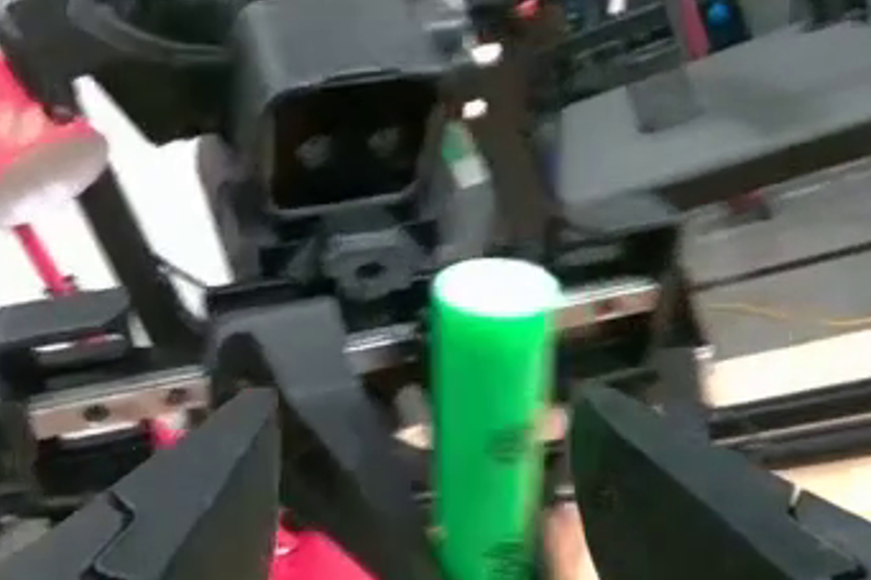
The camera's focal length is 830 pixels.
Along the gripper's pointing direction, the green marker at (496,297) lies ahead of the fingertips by 0.9 inches.
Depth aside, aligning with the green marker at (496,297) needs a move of 0.5 inches to the right and 0.3 inches up.
